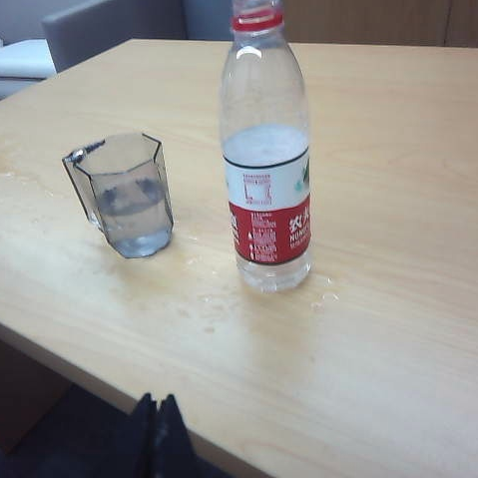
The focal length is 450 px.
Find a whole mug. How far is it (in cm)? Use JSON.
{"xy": [125, 195], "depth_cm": 40.5}
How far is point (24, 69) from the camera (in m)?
2.096
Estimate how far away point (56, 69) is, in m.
1.842
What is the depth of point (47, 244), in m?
0.494
